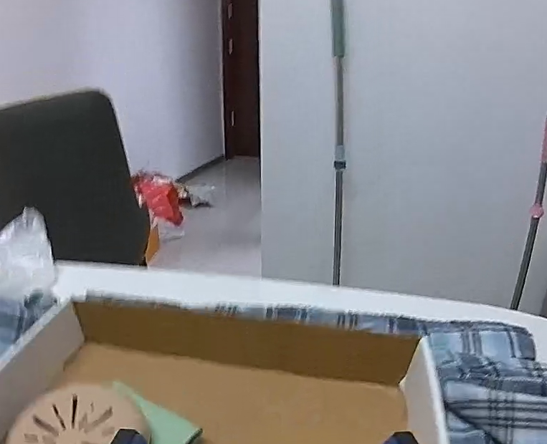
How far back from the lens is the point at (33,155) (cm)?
roughly 91.5 cm

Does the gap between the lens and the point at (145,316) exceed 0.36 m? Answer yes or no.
no

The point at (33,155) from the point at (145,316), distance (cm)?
roughly 82.7 cm

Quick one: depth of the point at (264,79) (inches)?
roughly 50.7 in

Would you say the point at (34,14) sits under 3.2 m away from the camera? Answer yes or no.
yes

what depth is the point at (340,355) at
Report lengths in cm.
roughly 25.7 cm

